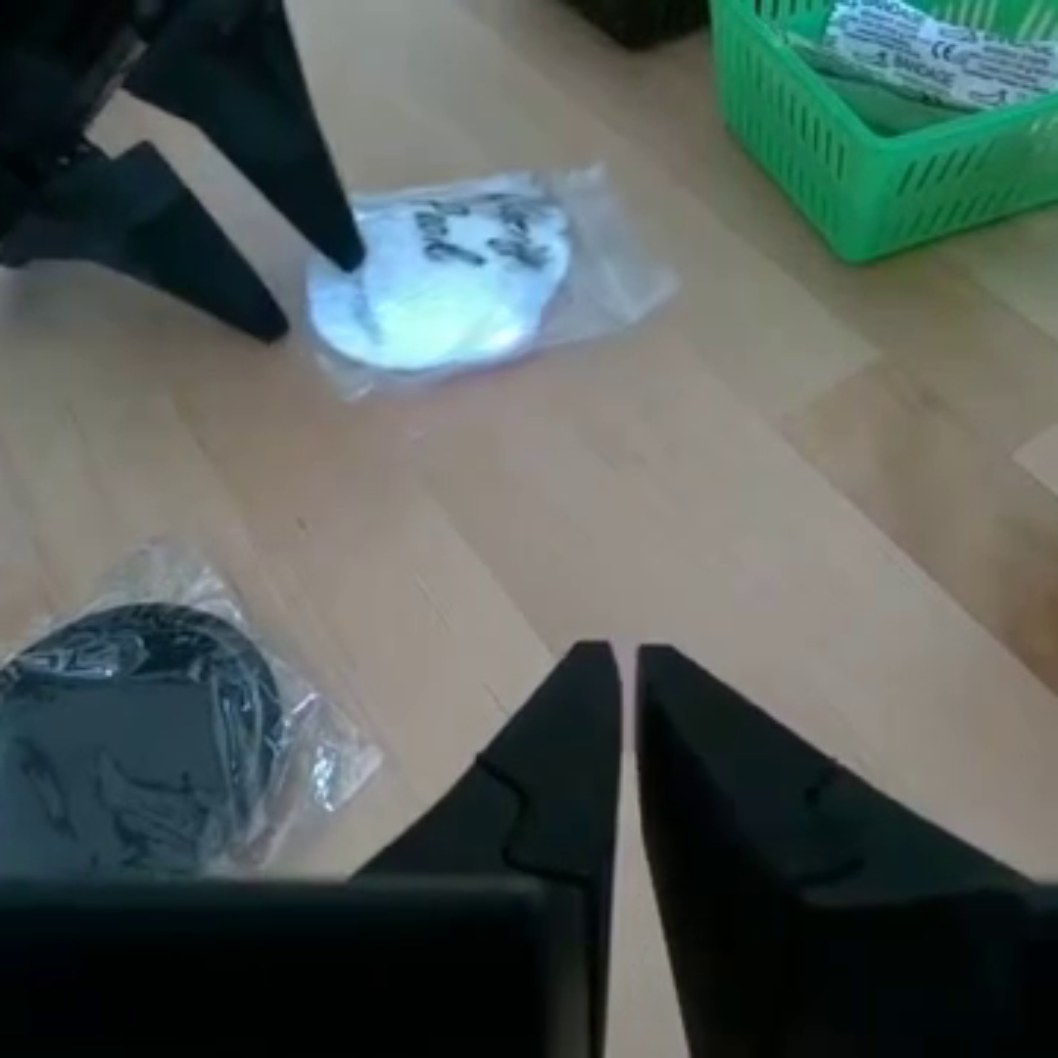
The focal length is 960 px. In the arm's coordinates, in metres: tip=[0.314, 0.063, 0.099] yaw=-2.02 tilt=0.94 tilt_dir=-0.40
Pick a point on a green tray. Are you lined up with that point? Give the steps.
Green tray: at (889, 192)
Spot straight below the gripper: (624, 908)
Offset right in the image ≈ 0.084 m
Offset up in the image ≈ 0.192 m
Image right, in the arm's axes = (cos(yaw), sin(yaw)) = (cos(-2.02), sin(-2.02)) = (-0.434, -0.901)
Image up, in the arm's axes = (-sin(yaw), cos(yaw)) = (0.901, -0.434)
Move = offset right * image right + offset up * image up = 0.084 * (-0.434, -0.901) + 0.192 * (0.901, -0.434) = (0.137, -0.159) m
New position = tip + move = (0.314, 0.063) + (0.137, -0.159) = (0.451, -0.096) m
Distance to move = sqrt(0.137^2 + (-0.159)^2) = 0.210 m
Lined up (within 0.02 m)? 0.210 >= 0.02, so no
